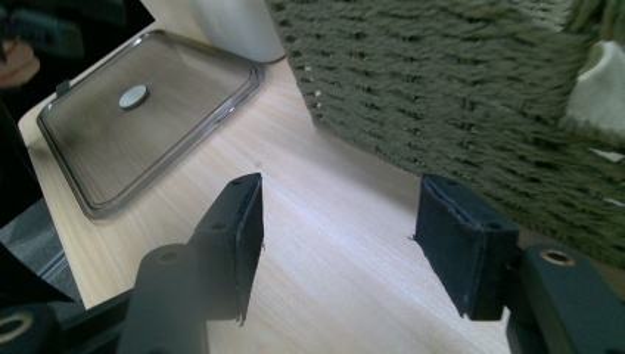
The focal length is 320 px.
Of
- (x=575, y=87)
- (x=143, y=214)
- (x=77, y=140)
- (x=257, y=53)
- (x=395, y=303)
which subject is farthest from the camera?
(x=77, y=140)

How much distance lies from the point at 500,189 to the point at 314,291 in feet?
0.349

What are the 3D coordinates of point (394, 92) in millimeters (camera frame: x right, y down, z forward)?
(41, -41, 157)

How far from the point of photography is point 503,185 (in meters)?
0.148

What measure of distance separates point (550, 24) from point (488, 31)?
18 mm

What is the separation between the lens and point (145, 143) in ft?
1.013

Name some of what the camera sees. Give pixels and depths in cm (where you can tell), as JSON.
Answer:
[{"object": "small round disc", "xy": [133, 95], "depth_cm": 36.8}, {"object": "wicker basket", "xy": [456, 81], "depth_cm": 12.7}, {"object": "clear lid", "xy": [148, 111]}]

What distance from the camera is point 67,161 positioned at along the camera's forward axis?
0.332m

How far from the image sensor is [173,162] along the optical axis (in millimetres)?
278

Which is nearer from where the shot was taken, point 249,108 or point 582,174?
point 582,174

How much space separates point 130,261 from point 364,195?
0.564 feet

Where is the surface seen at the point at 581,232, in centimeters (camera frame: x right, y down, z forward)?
(11.4, 2.4, 13.5)

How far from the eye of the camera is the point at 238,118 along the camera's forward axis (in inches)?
11.26

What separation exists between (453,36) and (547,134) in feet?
0.162

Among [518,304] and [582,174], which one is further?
[582,174]

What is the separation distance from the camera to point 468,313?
76mm

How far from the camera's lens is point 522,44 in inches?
3.89

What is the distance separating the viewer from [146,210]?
0.834 feet
